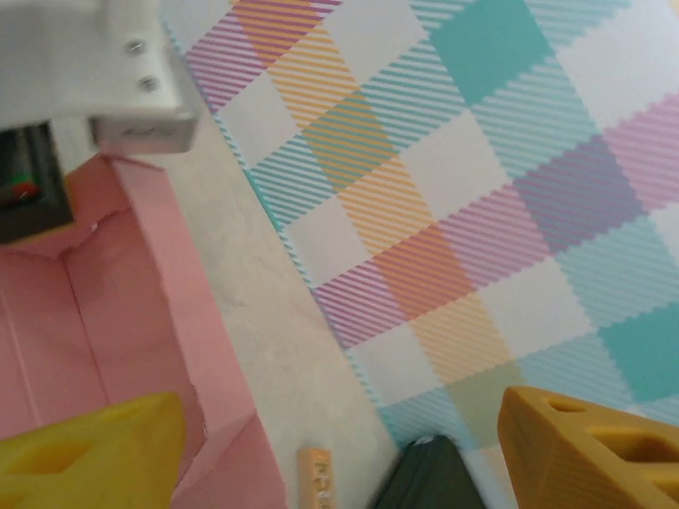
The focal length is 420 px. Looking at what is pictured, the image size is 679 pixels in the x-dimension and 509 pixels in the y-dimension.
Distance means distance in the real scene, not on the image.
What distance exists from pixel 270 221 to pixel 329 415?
9.53 inches

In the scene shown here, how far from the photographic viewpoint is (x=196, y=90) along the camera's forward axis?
519mm

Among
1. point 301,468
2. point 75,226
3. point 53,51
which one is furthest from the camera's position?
point 301,468

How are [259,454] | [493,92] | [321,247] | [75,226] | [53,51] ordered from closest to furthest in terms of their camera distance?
[53,51]
[259,454]
[75,226]
[493,92]
[321,247]

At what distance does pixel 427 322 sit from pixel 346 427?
0.149m

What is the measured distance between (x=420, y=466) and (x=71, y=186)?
40.1 cm

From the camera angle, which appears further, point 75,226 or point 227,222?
point 227,222

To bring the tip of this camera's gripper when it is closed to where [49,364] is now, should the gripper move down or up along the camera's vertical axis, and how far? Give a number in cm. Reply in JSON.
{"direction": "down", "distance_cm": 2.8}

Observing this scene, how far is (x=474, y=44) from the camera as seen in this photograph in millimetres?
412

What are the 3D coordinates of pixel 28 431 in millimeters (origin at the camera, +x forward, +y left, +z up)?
(216, 161, -92)

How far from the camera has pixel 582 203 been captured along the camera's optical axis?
405 mm

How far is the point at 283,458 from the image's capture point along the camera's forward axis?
1.151 ft

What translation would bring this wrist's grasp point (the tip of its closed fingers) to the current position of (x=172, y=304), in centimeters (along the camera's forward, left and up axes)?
(10.5, 7.9, 1.2)

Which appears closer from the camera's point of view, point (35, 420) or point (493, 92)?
point (35, 420)

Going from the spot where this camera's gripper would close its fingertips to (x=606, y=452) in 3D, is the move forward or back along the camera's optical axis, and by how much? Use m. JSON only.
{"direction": "back", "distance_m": 0.030}

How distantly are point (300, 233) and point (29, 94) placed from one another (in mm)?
387

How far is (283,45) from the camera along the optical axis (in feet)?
1.592

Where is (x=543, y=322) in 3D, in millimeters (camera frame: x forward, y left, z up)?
(440, -222, -71)

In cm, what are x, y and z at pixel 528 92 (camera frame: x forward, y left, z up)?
(40.4, -19.0, 15.9)

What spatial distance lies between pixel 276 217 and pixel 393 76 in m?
0.216

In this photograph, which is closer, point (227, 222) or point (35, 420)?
point (35, 420)

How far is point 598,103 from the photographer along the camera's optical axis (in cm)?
38.3

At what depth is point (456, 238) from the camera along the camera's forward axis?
1.497 feet

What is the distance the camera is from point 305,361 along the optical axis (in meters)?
0.436

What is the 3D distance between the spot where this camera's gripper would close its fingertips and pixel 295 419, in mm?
316

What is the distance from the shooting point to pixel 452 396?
1.617 feet

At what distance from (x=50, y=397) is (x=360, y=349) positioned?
35.1 centimetres
